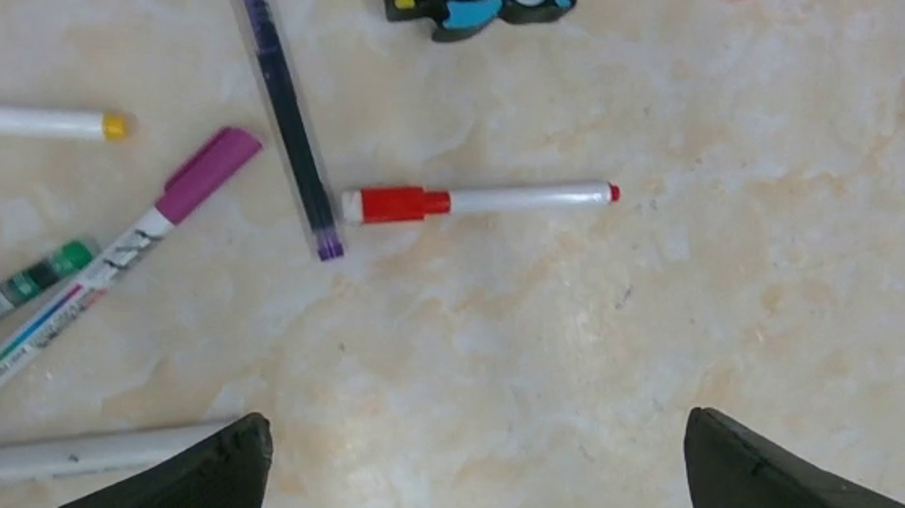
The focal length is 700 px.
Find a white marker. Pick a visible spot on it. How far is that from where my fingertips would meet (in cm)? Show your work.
Where the fingertips would meet: pixel (481, 427), depth ≈ 14.9 cm
White marker: pixel (377, 205), depth ≈ 25.8 cm
Forward = object depth - fingertip depth = 25.8 - 14.9 = 10.9 cm
Right of the fingertips ≈ -3.8 cm
Down from the fingertips ≈ -6.7 cm
Distance = √(forward² + right² + down²) = √(10.9² + (-3.8)² + (-6.7)²) = 13.3 cm
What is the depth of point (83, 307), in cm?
24.2
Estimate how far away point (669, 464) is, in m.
0.32
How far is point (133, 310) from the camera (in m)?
0.25
